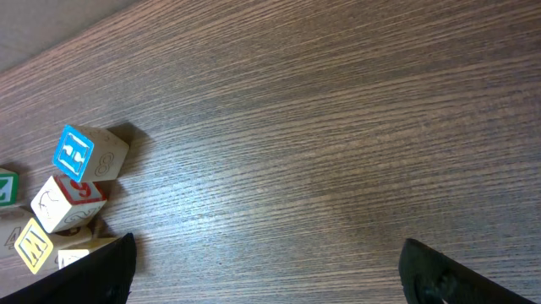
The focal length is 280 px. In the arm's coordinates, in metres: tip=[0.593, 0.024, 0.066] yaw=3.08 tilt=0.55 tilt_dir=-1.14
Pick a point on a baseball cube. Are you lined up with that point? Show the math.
Baseball cube: at (38, 245)
Spot straight below the gripper: (301, 215)
Error right in the image ~ -0.179 m
Error up in the image ~ -0.027 m
Image right, in the arm's axes = (cos(yaw), sin(yaw)) = (cos(3.08), sin(3.08)) = (-0.998, 0.062)
Image up, in the arm's axes = (-sin(yaw), cos(yaw)) = (-0.062, -0.998)
Move = error right * image right + error up * image up = -0.179 * (-0.998, 0.062) + (-0.027) * (-0.062, -0.998) = (0.180, 0.016) m
Target = tip + move = (0.593, 0.024) + (0.180, 0.016) = (0.773, 0.040) m
Distance to move = sqrt(0.180**2 + 0.016**2) = 0.181 m
Lined up (within 0.02 m)? 0.181 >= 0.02, so no
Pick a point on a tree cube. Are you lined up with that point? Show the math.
Tree cube: at (90, 152)
Spot straight below the gripper: (301, 215)
Error right in the image ~ -0.134 m
Error up in the image ~ 0.037 m
Image right, in the arm's axes = (cos(yaw), sin(yaw)) = (cos(3.08), sin(3.08)) = (-0.998, 0.062)
Image up, in the arm's axes = (-sin(yaw), cos(yaw)) = (-0.062, -0.998)
Move = error right * image right + error up * image up = -0.134 * (-0.998, 0.062) + 0.037 * (-0.062, -0.998) = (0.131, -0.045) m
Target = tip + move = (0.593, 0.024) + (0.131, -0.045) = (0.724, -0.021) m
Distance to move = sqrt(0.131**2 + (-0.045)**2) = 0.139 m
Lined up (within 0.02 m)? 0.139 >= 0.02, so no
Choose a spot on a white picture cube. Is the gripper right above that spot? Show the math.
White picture cube: at (15, 216)
Spot straight below the gripper: (301, 215)
Error right in the image ~ -0.236 m
Error up in the image ~ -0.015 m
Image right, in the arm's axes = (cos(yaw), sin(yaw)) = (cos(3.08), sin(3.08)) = (-0.998, 0.062)
Image up, in the arm's axes = (-sin(yaw), cos(yaw)) = (-0.062, -0.998)
Move = error right * image right + error up * image up = -0.236 * (-0.998, 0.062) + (-0.015) * (-0.062, -0.998) = (0.236, 0.000) m
Target = tip + move = (0.593, 0.024) + (0.236, 0.000) = (0.829, 0.024) m
Distance to move = sqrt(0.236**2 + 0.000**2) = 0.236 m
Lined up (within 0.02 m)? 0.236 >= 0.02, so no
